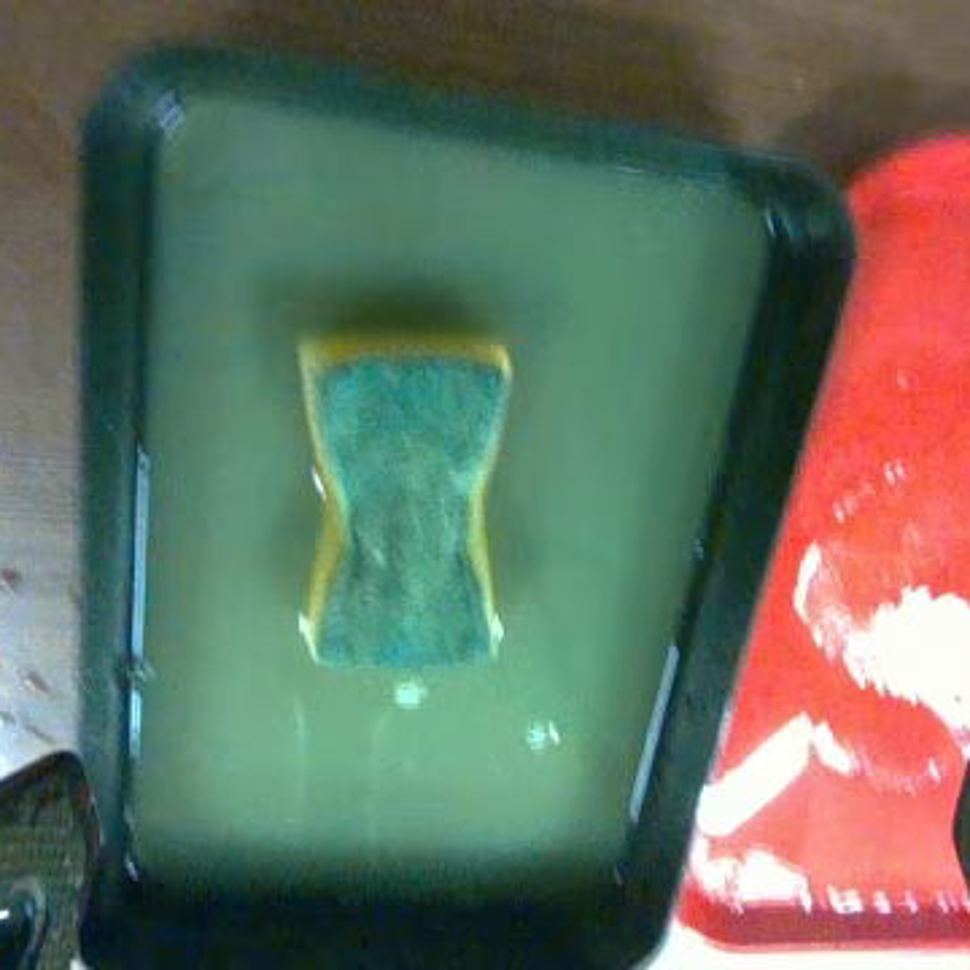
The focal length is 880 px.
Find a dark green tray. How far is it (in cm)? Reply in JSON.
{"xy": [149, 928], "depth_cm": 28.8}
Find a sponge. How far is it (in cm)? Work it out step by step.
Position in the image: (402, 394)
Edges: (404, 340), (404, 666)
Apparent span = 666 - 340 = 326 px
Actual span: about 9.4 cm
Distance = focal length * actual span / apparent span = 880 * 9.4 / 326 = 25.4 cm
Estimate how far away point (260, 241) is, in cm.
23.7
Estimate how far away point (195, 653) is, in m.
0.272
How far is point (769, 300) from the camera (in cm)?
26.2
